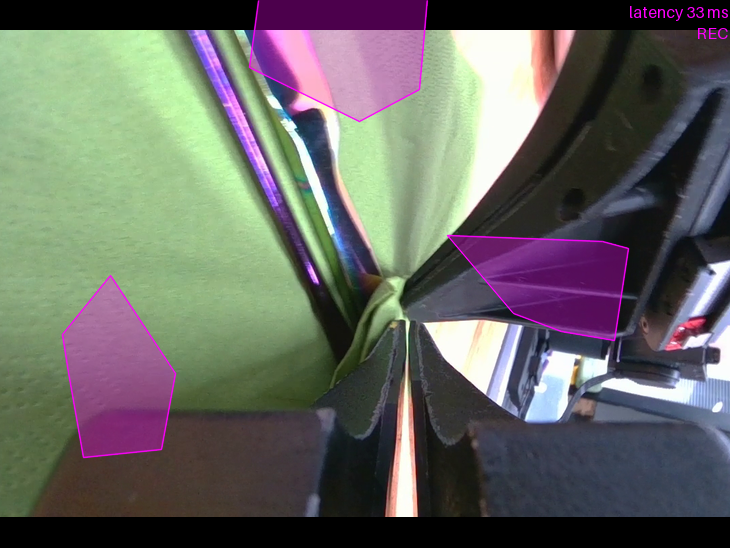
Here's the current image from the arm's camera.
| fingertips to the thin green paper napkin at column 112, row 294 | 92 mm. |
